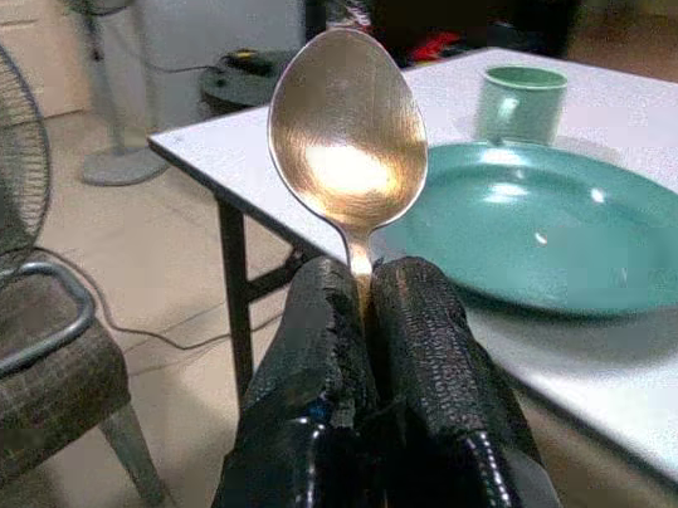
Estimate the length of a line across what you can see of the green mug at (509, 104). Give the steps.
Actual size ~ 7.4 cm
Edge pixels: (478, 100), (560, 112)
Apparent size = sqrt((560 - 478)**2 + (112 - 100)**2) = 83 px
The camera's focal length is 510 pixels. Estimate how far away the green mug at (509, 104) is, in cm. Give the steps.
Depth = focal length * actual size / apparent size = 510 * 7.4 / 83 = 45.5 cm
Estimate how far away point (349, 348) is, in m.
0.07
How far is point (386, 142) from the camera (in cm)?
13.5
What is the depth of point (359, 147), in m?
0.13
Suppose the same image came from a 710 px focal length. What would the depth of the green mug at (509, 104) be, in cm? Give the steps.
Depth = focal length * actual size / apparent size = 710 * 7.4 / 83 = 63.3 cm
